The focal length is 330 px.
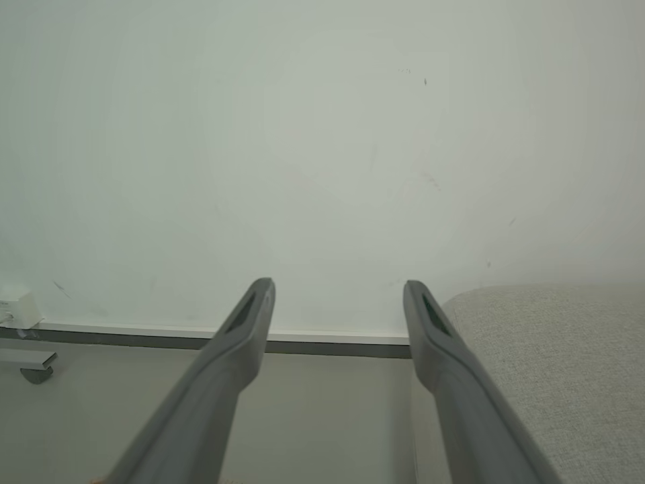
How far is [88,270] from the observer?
2.659 ft

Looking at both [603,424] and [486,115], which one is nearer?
[603,424]

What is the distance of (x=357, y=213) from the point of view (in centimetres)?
65.1

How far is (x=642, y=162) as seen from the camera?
527 mm

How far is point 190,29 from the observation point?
580 millimetres

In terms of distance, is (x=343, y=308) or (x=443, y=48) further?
(x=343, y=308)

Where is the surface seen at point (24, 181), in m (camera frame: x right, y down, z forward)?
(-0.653, -0.133, 0.743)

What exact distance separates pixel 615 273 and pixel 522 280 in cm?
18.4

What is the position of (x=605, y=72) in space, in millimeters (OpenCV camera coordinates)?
(447, -269, 494)

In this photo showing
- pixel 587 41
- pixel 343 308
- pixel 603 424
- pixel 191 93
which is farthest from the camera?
pixel 343 308

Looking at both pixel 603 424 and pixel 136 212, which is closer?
pixel 603 424

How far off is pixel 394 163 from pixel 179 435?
1.952 feet

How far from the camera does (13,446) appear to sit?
62.2 cm

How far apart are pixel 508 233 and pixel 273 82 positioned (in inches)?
20.25

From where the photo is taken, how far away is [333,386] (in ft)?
2.336

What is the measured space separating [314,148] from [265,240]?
0.217 m

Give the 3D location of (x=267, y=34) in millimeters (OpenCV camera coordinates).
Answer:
(-90, -338, 563)

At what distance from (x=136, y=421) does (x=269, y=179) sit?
1.807ft

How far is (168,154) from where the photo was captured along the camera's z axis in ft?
2.190

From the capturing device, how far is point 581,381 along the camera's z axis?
0.827 ft

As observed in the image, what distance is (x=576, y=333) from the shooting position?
0.994 ft

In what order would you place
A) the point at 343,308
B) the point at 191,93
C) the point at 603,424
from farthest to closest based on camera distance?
the point at 343,308 → the point at 191,93 → the point at 603,424

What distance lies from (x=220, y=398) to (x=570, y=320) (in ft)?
1.253
